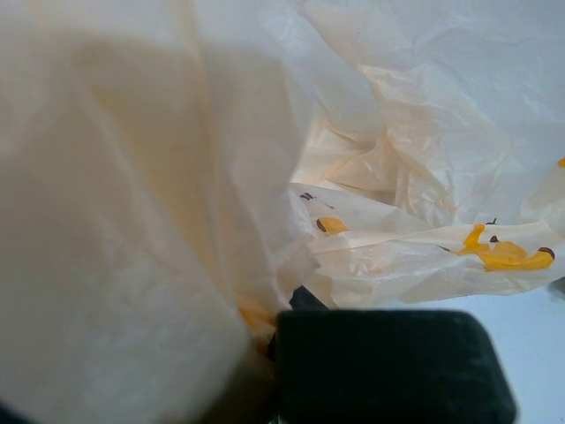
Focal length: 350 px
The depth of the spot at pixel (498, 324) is 362 mm.
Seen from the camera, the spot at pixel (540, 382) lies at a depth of 363 mm.
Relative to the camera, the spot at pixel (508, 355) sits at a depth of 354 mm.
